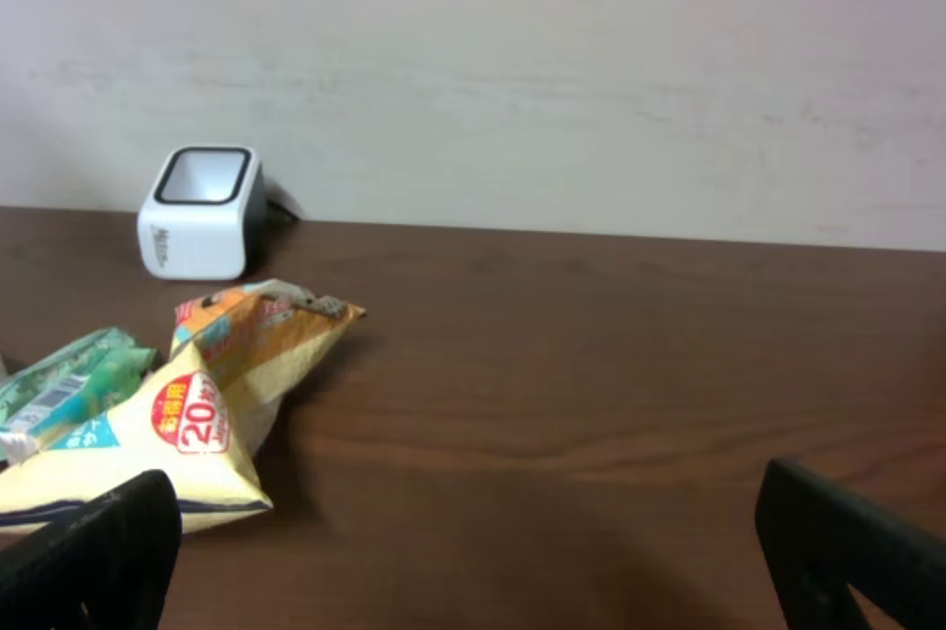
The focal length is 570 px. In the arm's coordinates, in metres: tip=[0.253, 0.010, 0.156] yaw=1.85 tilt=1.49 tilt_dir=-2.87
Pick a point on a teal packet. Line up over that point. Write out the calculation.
Teal packet: pixel (83, 394)
Where the gripper would land: below the picture
Gap right in the picture: about -0.190 m
Gap up in the picture: about 0.166 m
Picture right, in the arm's axes = (cos(yaw), sin(yaw)) = (cos(1.85), sin(1.85)) = (-0.276, 0.961)
Picture up, in the arm's axes = (-sin(yaw), cos(yaw)) = (-0.961, -0.276)
Move = gap right * picture right + gap up * picture up = -0.190 * (-0.276, 0.961) + 0.166 * (-0.961, -0.276) = (-0.107, -0.228) m
Target = tip + move = (0.253, 0.010) + (-0.107, -0.228) = (0.146, -0.218) m
Distance to move = sqrt((-0.107)^2 + (-0.228)^2) = 0.252 m
Lined up before the move (within 0.02 m)? 0.252 >= 0.02, so no
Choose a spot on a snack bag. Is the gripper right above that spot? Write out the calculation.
Snack bag: pixel (165, 431)
Where the gripper would land: below the picture
Gap right in the picture: about -0.116 m
Gap up in the picture: about 0.110 m
Picture right, in the arm's axes = (cos(yaw), sin(yaw)) = (cos(1.85), sin(1.85)) = (-0.276, 0.961)
Picture up, in the arm's axes = (-sin(yaw), cos(yaw)) = (-0.961, -0.276)
Move = gap right * picture right + gap up * picture up = -0.116 * (-0.276, 0.961) + 0.110 * (-0.961, -0.276) = (-0.074, -0.142) m
Target = tip + move = (0.253, 0.010) + (-0.074, -0.142) = (0.179, -0.132) m
Distance to move = sqrt((-0.074)^2 + (-0.142)^2) = 0.160 m
Lined up (within 0.02 m)? 0.160 >= 0.02, so no
